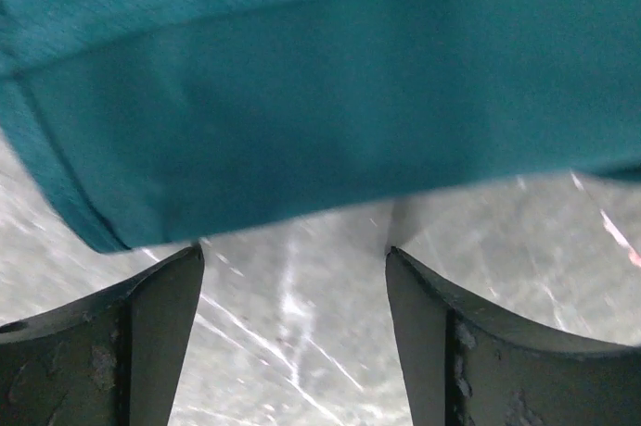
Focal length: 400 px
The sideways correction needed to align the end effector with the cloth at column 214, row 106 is 1.7cm left.
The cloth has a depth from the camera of 9.8cm.
